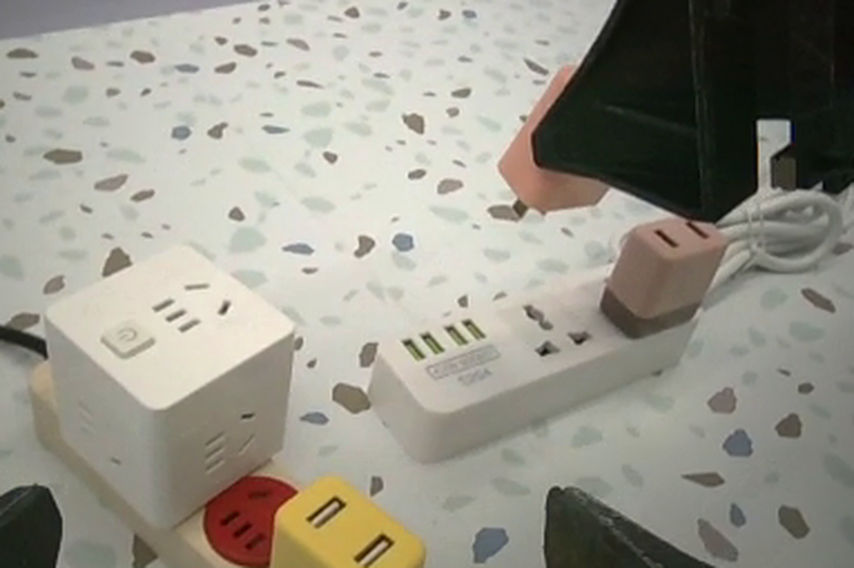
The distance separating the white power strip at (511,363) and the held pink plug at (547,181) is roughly ninety-five millimetres.
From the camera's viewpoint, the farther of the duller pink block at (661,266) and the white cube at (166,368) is the duller pink block.
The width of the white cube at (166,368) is eighty-five millimetres.
